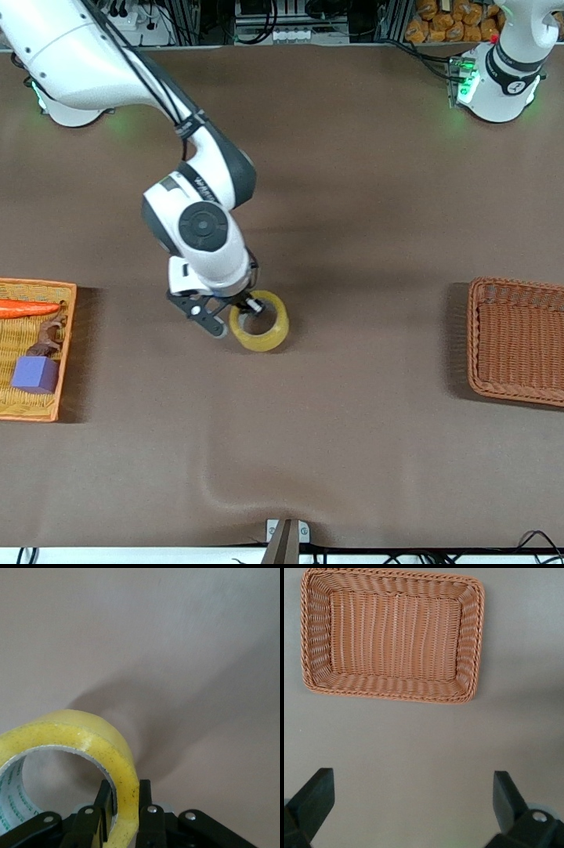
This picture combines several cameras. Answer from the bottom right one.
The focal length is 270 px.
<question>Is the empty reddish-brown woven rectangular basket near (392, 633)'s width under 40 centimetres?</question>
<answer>Yes</answer>
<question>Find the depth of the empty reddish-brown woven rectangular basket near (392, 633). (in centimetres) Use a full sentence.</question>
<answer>From the viewpoint of this photo, the empty reddish-brown woven rectangular basket near (392, 633) is 57.4 centimetres away.</answer>
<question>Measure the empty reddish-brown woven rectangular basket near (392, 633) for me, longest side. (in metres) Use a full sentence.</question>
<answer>Measured end to end, the empty reddish-brown woven rectangular basket near (392, 633) is approximately 0.345 metres.</answer>
